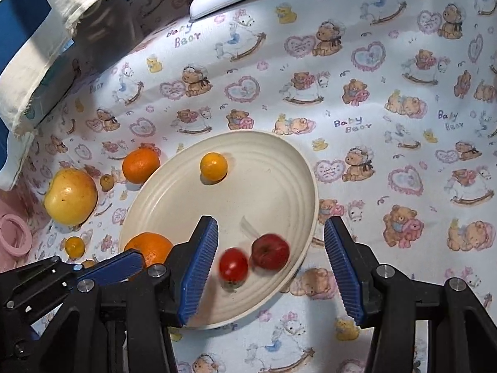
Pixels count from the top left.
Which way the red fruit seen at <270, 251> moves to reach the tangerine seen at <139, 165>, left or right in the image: left.
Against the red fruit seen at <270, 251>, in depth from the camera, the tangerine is farther.
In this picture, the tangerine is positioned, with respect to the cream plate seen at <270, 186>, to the left.
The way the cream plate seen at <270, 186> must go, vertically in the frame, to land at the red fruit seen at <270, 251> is down.
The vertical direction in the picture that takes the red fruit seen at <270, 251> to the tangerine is up.
